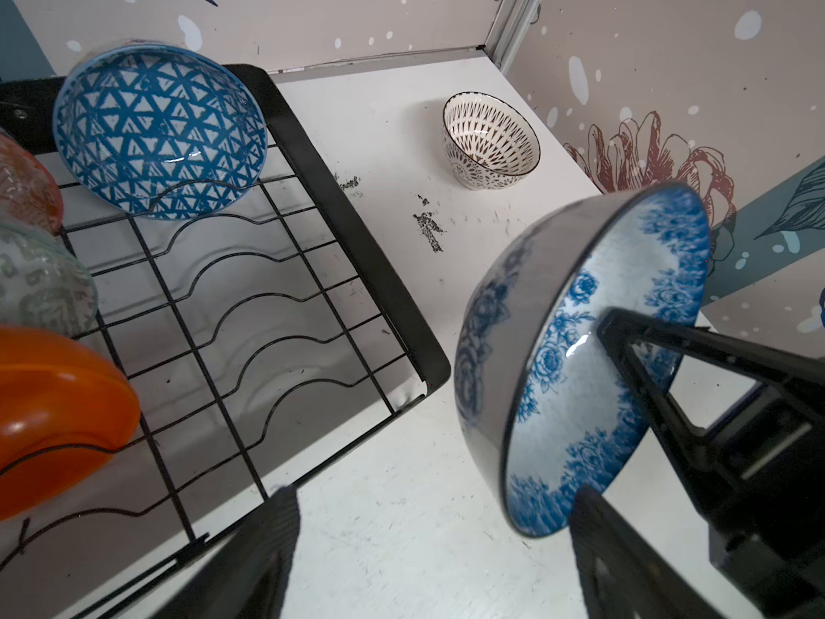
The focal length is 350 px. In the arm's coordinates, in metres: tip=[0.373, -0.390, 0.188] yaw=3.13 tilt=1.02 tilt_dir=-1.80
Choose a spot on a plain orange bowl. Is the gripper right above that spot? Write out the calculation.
Plain orange bowl: pixel (20, 413)
Where the gripper would land: (346, 511)
Offset right in the picture ≈ -0.163 m
Offset up in the picture ≈ 0.039 m
Picture right, in the arm's axes = (cos(yaw), sin(yaw)) = (cos(3.13), sin(3.13)) = (-1.000, 0.012)
Picture up, in the arm's axes = (-sin(yaw), cos(yaw)) = (-0.012, -1.000)
Move = offset right × picture right + offset up × picture up = -0.163 × (-1.000, 0.012) + 0.039 × (-0.012, -1.000) = (0.163, -0.041) m
Target = tip + move = (0.373, -0.390) + (0.163, -0.041) = (0.536, -0.431) m
Length of the move = √(0.163² + (-0.041)²) = 0.168 m
Lined up (within 0.02 m)? 0.168 ≥ 0.02, so no
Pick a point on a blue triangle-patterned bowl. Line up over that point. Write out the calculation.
Blue triangle-patterned bowl: pixel (159, 134)
Where the gripper would land: (346, 511)
Offset right in the picture ≈ -0.171 m
Offset up in the picture ≈ 0.234 m
Picture right, in the arm's axes = (cos(yaw), sin(yaw)) = (cos(3.13), sin(3.13)) = (-1.000, 0.012)
Picture up, in the arm's axes = (-sin(yaw), cos(yaw)) = (-0.012, -1.000)
Move = offset right × picture right + offset up × picture up = -0.171 × (-1.000, 0.012) + 0.234 × (-0.012, -1.000) = (0.168, -0.236) m
Target = tip + move = (0.373, -0.390) + (0.168, -0.236) = (0.541, -0.626) m
Length of the move = √(0.168² + (-0.236)²) = 0.290 m
Lined up before the move (within 0.02 m)? 0.290 ≥ 0.02, so no
